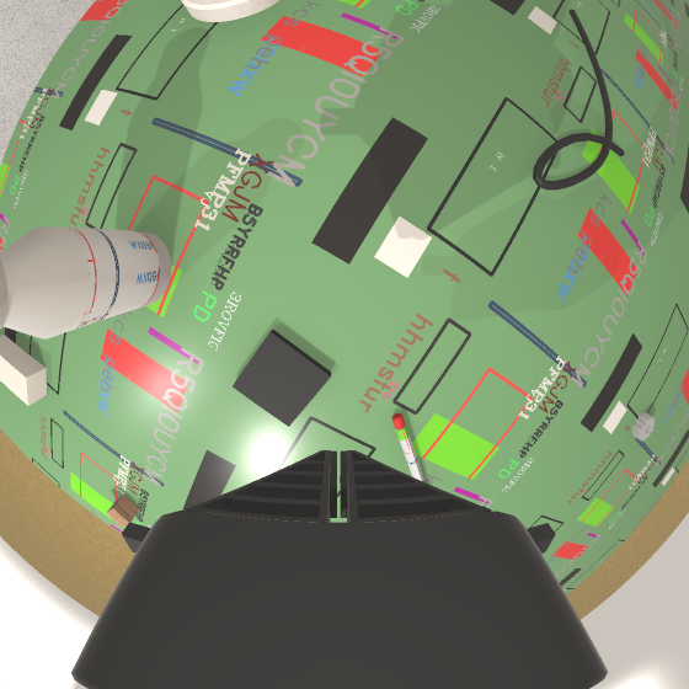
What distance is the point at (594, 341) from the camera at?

19.5 cm

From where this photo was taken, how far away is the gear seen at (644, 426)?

20.6 cm

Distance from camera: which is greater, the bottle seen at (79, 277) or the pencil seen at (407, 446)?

The pencil

